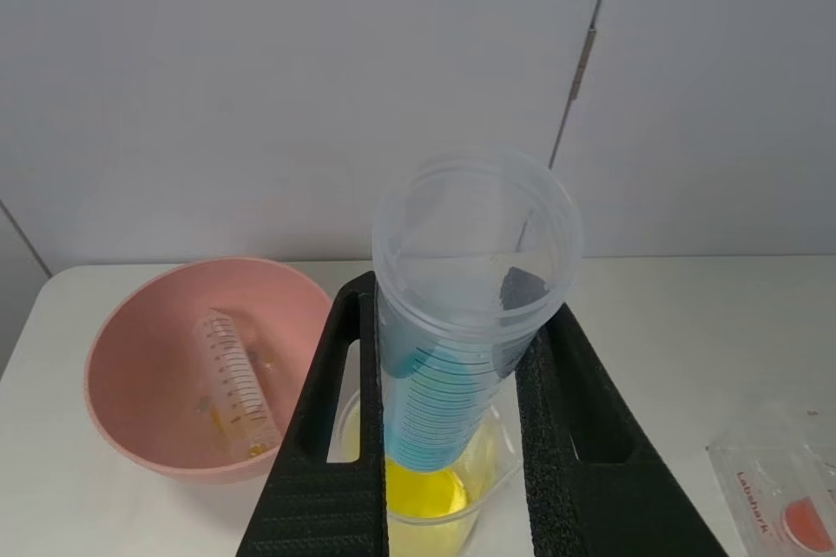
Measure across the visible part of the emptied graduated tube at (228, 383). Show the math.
Real size: about 2.9 cm
Edge pixels: (210, 392), (254, 373)
Size in pixels = sqrt((254 - 210)^2 + (392 - 373)^2) = 48 px
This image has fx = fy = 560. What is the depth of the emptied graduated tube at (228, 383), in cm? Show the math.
Distance from the camera = focal length * real size / size in pixels = 560 * 2.9 / 48 = 33.8 cm
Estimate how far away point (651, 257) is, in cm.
48.0
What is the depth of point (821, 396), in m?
0.399
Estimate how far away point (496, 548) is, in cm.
33.8
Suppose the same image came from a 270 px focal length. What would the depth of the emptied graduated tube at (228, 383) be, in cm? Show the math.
Distance from the camera = focal length * real size / size in pixels = 270 * 2.9 / 48 = 16.3 cm
